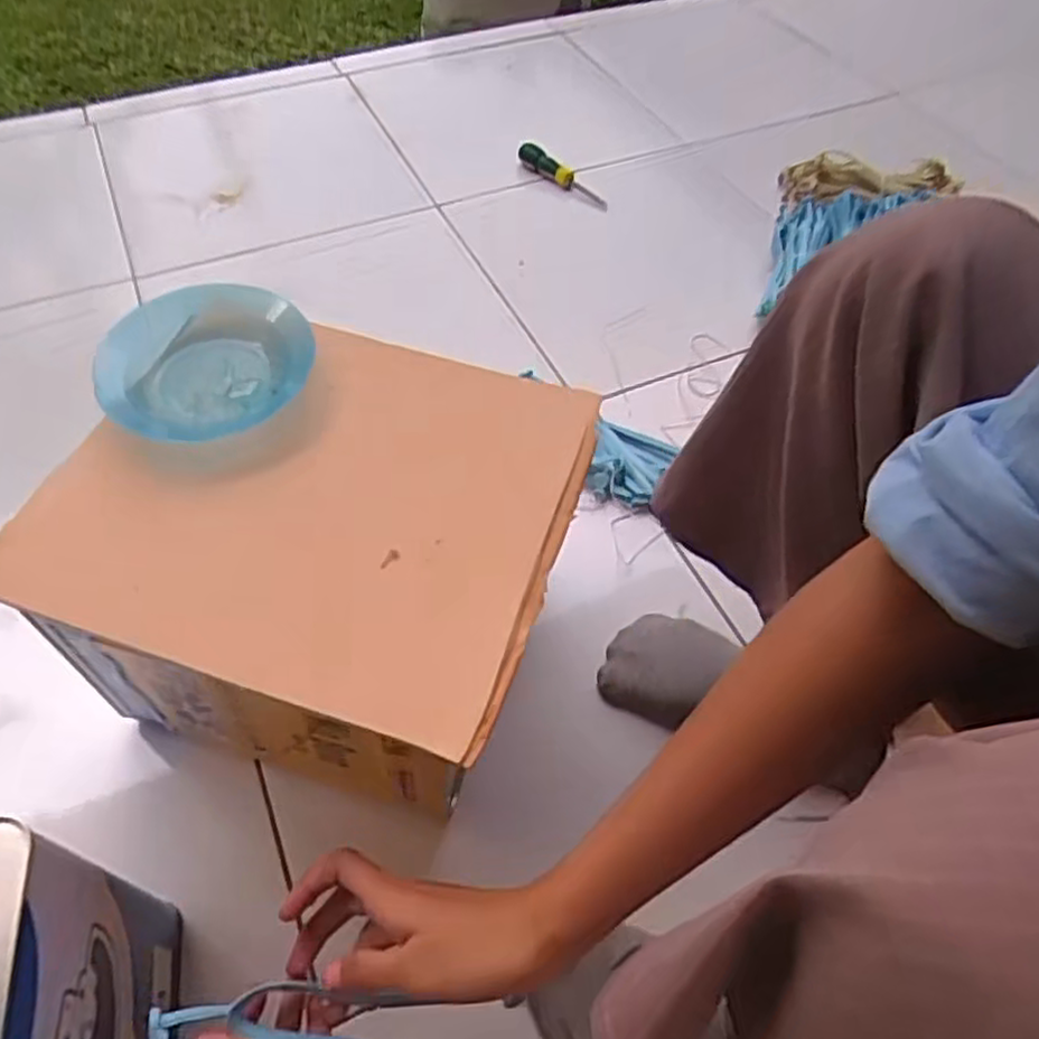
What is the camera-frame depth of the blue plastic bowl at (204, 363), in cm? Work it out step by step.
Opposite edges: (93, 363), (313, 363)
Actual size across the view ≈ 13.7 cm
Size in the image = 313 - 93 = 220 px
Focal length ≈ 770 px
Depth = focal length · actual size / size in the image = 770 · 13.7 / 220 = 48.0 cm
